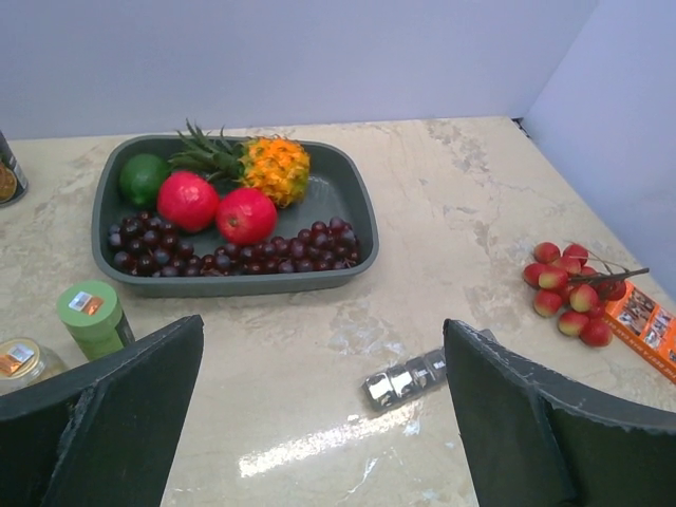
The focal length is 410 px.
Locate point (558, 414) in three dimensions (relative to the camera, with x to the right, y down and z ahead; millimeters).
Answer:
(37, 27, 71)

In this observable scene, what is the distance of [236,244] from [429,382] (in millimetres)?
297

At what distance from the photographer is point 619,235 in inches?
32.60

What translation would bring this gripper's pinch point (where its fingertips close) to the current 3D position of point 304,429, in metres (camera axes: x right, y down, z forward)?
(-0.036, 0.166, 0.306)

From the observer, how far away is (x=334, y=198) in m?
0.67

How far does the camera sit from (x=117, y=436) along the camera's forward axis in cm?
9.0

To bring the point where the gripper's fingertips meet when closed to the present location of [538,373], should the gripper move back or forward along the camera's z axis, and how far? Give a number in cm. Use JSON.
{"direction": "back", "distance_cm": 5.6}

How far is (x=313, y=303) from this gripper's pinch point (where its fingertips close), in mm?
406

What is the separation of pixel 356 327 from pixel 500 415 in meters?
0.45

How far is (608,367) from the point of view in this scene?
596 millimetres

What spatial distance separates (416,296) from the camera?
23.46 inches

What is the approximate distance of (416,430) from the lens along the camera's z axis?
1.576 ft

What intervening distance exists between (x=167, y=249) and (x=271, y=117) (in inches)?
14.05

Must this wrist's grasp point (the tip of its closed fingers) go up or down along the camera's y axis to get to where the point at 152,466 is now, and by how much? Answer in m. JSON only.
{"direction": "down", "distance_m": 0.030}

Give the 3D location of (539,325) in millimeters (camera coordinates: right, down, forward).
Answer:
(291, 103, 613)

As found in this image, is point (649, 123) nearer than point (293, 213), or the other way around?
point (293, 213)

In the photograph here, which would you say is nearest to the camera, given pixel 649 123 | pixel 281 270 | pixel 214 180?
pixel 281 270

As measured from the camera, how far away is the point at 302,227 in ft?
2.03

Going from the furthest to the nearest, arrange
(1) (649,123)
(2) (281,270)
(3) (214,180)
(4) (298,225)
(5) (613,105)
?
(5) (613,105), (1) (649,123), (4) (298,225), (3) (214,180), (2) (281,270)

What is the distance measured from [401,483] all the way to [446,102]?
2.392 feet

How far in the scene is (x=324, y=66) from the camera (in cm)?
69.8

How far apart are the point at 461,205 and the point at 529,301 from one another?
0.21 metres

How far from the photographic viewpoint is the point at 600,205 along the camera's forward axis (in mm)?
857

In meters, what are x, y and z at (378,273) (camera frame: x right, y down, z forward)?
(0.050, 0.024, 0.607)

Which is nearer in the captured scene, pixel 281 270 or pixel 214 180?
pixel 281 270

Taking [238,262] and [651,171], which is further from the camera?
[651,171]

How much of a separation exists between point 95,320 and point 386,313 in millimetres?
345
